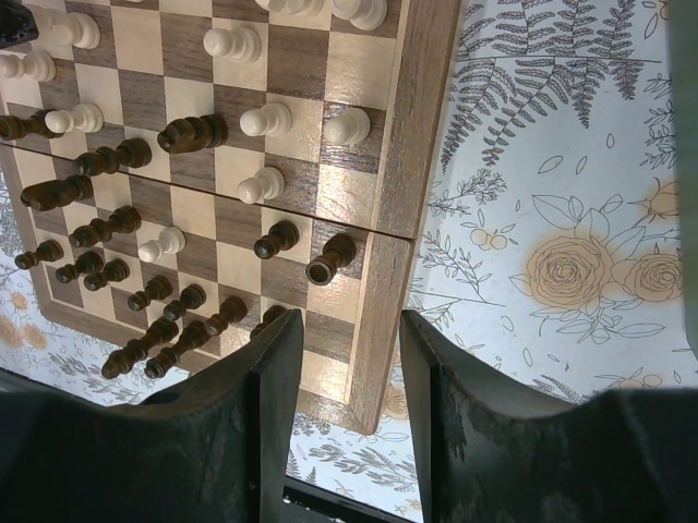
**From where the camera sits, does the surface at (444, 491) lie nearer than the surface at (653, 111)? Reply YES or NO.**
YES

**Find the distance between the surface at (353, 463) and the camera. In inches, please. Digits only.**
13.1

**From where this photo was taken, how far away is the surface at (266, 196) (inches)? Digits only.**
8.7

**What's the as-the-crow-flies distance from the surface at (353, 463) to the surface at (653, 111) (inches)? Digits only.**
11.7

**Which is at a greater distance from the camera, the surface at (167, 45) or the surface at (245, 381)?**
surface at (167, 45)

